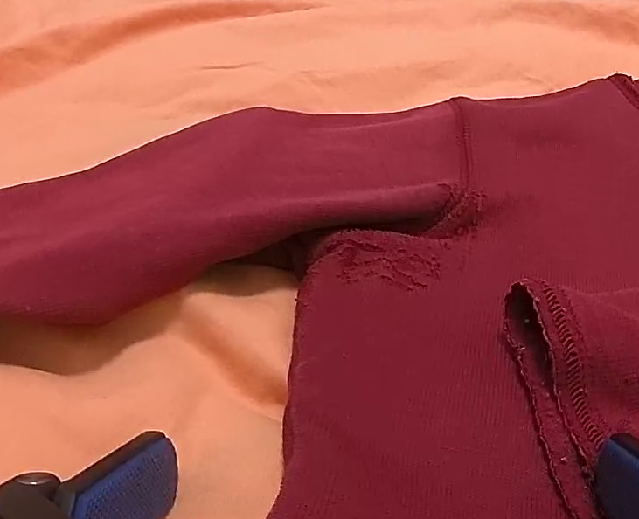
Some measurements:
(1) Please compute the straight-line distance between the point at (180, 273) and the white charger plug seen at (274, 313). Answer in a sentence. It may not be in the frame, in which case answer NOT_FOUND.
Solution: NOT_FOUND
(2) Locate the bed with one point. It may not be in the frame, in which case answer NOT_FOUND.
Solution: (30, 105)
